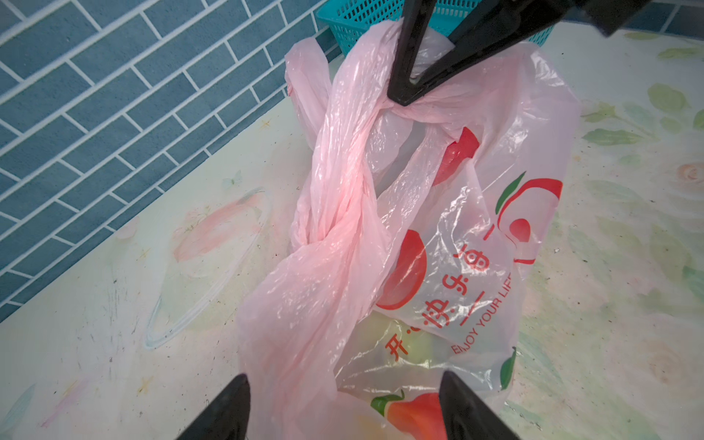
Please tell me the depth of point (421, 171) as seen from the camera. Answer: It's 6.1 inches away.
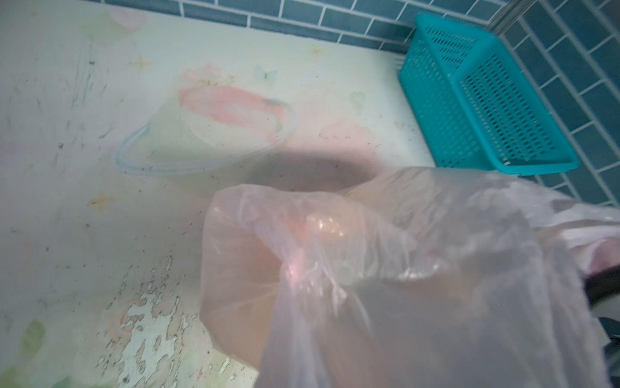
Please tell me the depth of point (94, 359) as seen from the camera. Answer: It's 8.4 inches away.
